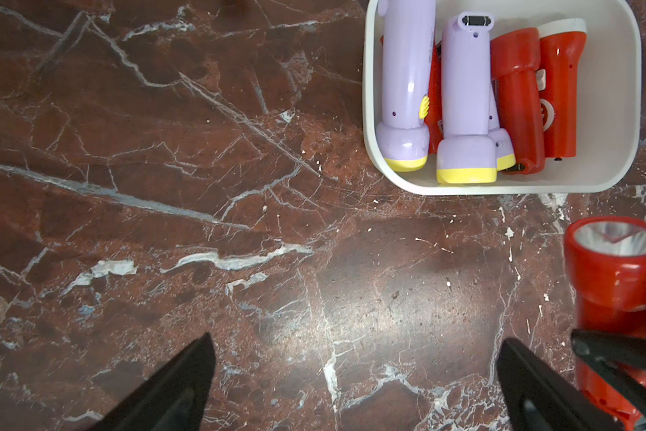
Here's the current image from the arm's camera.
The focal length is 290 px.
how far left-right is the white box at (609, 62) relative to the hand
Right by 23.7 centimetres.
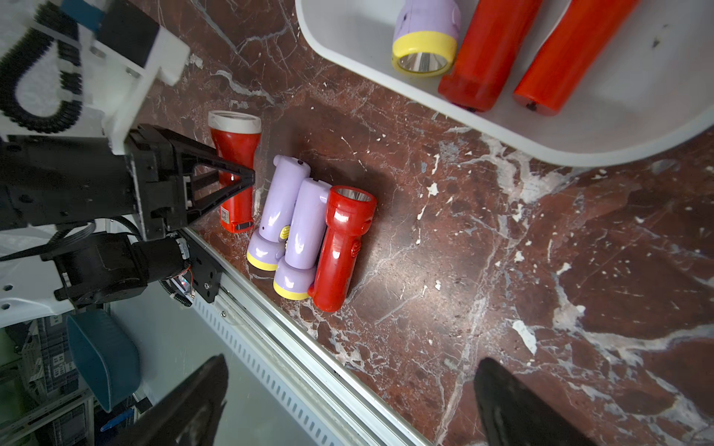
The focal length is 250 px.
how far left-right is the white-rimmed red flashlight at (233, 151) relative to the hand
Left by 11.5 centimetres.
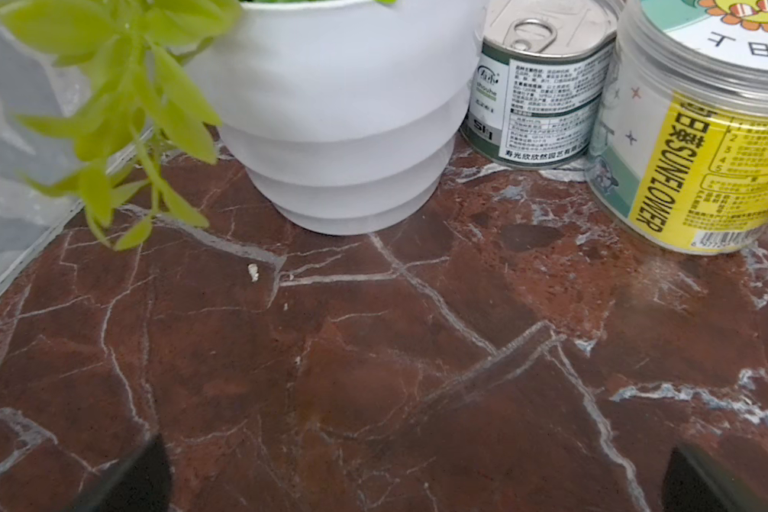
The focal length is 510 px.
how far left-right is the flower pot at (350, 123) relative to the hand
Left by 2.1 centimetres.
